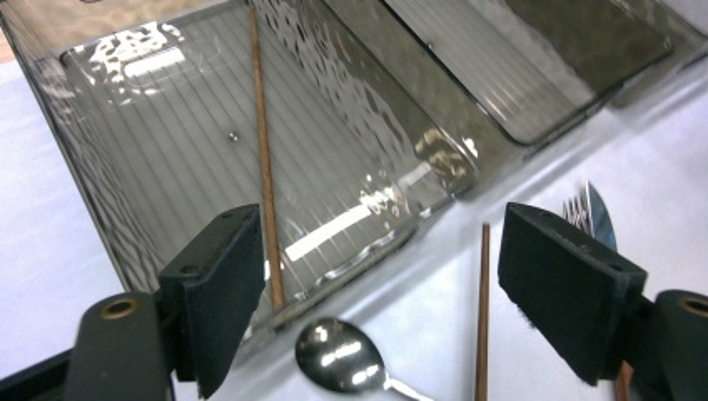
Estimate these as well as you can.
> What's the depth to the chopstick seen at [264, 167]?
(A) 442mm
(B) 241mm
B
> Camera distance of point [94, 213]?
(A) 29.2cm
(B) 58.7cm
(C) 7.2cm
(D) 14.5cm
D
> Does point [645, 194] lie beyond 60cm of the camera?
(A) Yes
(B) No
B
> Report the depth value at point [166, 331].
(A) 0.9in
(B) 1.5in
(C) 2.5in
C
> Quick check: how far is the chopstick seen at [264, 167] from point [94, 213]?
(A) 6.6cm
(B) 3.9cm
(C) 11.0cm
C
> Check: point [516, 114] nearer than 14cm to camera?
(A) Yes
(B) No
B
